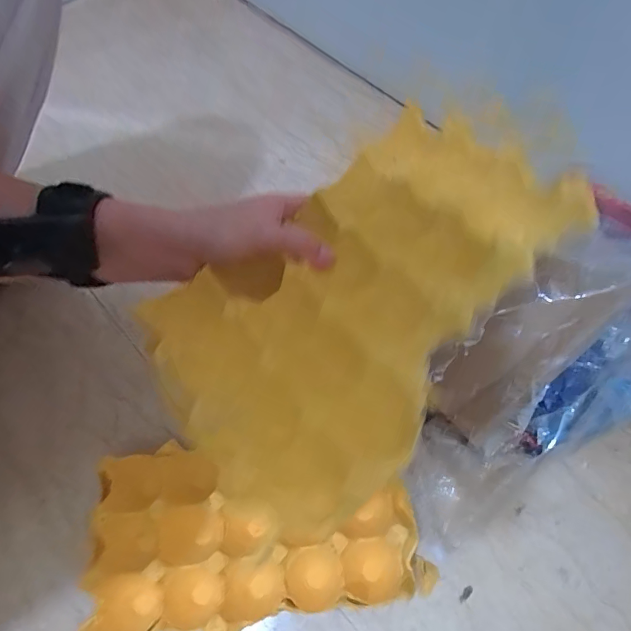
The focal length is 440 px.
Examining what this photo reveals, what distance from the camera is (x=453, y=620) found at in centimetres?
37.4

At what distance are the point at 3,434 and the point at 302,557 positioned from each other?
34.7 cm

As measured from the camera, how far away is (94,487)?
460 mm

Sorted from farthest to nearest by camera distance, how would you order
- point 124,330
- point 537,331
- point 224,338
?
point 124,330 > point 537,331 > point 224,338

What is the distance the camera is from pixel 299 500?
1.215ft

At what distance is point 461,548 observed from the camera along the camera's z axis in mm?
396

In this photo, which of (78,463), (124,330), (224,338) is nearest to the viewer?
(224,338)

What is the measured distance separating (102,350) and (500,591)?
0.49m

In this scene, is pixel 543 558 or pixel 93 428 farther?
pixel 93 428

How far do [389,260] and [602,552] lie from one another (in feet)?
1.18

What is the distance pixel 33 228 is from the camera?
28.1 cm

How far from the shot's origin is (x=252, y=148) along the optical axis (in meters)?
0.65

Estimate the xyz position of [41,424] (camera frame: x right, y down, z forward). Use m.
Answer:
(-0.291, 0.119, 0.488)

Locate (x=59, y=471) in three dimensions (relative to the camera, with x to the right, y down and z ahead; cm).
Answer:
(-26.3, 16.2, 46.7)

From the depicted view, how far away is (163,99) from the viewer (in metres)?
0.71

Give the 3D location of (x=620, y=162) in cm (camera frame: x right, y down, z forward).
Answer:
(32.7, -16.4, 46.0)

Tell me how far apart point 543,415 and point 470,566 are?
15.8 centimetres

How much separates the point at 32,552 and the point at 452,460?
413 mm

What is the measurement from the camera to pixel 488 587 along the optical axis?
0.38m

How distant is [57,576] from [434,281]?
0.44 m

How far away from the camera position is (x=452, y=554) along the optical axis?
1.296ft

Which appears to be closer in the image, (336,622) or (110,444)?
(336,622)

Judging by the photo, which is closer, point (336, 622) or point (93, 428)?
point (336, 622)
